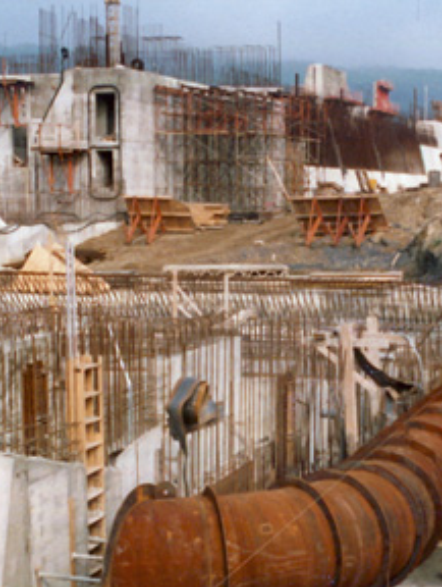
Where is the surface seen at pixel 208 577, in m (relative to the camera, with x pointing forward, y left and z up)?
(8.91, 0.10, -2.39)

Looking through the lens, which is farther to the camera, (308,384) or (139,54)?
(139,54)

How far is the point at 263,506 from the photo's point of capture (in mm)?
9301

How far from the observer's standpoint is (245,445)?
14.9 metres

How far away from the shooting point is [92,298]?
21.2 metres

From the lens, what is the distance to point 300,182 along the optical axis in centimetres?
5041

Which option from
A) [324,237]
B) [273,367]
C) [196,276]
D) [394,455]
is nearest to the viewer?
[394,455]

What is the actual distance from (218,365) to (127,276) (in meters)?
14.7

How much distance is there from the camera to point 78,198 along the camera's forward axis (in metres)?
48.6

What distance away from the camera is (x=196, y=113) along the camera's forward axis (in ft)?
157

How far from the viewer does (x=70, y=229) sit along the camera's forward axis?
4684 centimetres

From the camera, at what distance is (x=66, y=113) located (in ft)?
157

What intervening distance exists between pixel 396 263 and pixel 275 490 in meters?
27.8

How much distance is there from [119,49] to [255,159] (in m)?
9.64

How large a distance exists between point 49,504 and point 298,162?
3971 centimetres

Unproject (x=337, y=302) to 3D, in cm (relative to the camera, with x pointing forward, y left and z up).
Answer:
(2516, -278, -22)

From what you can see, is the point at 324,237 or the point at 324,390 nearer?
the point at 324,390

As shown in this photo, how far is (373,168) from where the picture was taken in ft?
195

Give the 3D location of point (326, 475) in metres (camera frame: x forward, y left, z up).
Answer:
(10.33, -1.04, -1.80)

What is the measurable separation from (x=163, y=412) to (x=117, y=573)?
589 centimetres

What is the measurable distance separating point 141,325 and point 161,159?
113 ft

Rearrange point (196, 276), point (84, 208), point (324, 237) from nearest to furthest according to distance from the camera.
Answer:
point (196, 276), point (324, 237), point (84, 208)

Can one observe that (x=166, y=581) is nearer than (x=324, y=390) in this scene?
Yes
